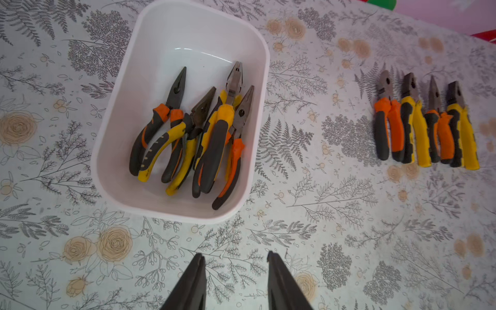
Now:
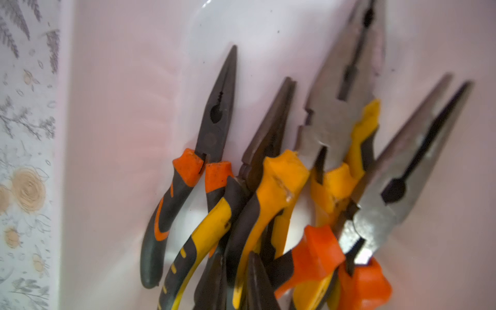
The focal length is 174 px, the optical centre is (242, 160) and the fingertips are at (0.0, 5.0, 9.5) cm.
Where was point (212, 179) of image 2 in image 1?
[175, 115]
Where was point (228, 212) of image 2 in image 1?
[185, 127]
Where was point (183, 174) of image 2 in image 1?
[159, 113]
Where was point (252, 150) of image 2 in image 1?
[196, 106]
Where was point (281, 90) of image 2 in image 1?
[211, 89]
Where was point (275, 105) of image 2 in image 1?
[209, 93]
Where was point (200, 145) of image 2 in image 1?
[168, 102]
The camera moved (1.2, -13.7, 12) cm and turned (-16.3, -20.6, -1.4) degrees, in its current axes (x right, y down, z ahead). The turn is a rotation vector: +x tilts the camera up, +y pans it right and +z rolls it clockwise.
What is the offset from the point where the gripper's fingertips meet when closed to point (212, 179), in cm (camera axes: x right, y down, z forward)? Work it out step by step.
Same point in image 1: (175, 115)
Lens distortion: small
Corrected for the turn = (175, 115) rotated by (16.3, 20.6, 1.4) degrees = (239, 61)
Shift in y = 61 - 179 = -118 px
Pixels from centre = 61 - 160 = -99 px
Depth = (focal length * move down - pixels from centre * move ahead) / shift = (174 * (-13.7) - (-99) * 12) / (-118) = (-2383.8 - (-1188)) / (-118) = -1195.8 / (-118) = 10.1 cm
Right of the camera = (x - centre x) * depth / focal length = (212 - 242) * 10.1 / 174 = -1.7 cm
Down from the camera = (y - centre y) * depth / focal length = (179 - 160) * 10.1 / 174 = 1.1 cm
From the fingertips = (right, down, depth) - fingertips = (-1.7, 1.1, 10.1) - (0.0, 5.0, 9.5) = (-1.7, -3.9, 0.6) cm
Between the fingers? no
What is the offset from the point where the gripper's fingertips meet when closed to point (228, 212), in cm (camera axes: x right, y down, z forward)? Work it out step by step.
Same point in image 1: (185, 127)
Lens distortion: small
Corrected for the turn = (185, 127) rotated by (16.3, 20.6, 1.4) degrees = (249, 73)
Shift in y = 73 - 212 = -139 px
Pixels from centre = 73 - 160 = -87 px
Depth = (focal length * move down - pixels from centre * move ahead) / shift = (174 * (-13.7) - (-87) * 12) / (-139) = (-2383.8 - (-1044)) / (-139) = -1339.8 / (-139) = 9.6 cm
Right of the camera ~ -0.8 cm
Down from the camera ~ 2.7 cm
From the fingertips = (right, down, depth) - fingertips = (-0.8, 2.7, 9.6) - (0.0, 5.0, 9.5) = (-0.8, -2.3, 0.1) cm
Between the fingers? no
